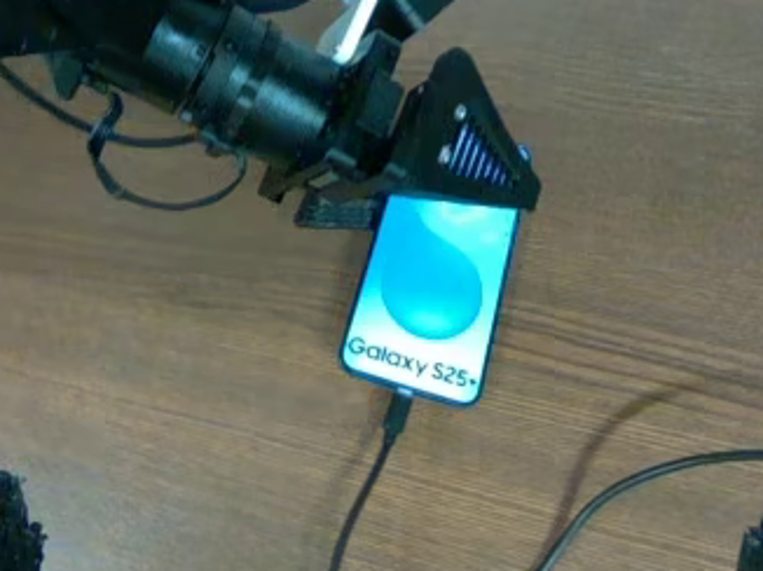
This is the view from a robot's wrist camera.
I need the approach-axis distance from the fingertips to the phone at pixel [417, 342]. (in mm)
271 mm
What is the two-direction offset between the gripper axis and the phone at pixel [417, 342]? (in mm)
right: 8 mm, then down: 146 mm
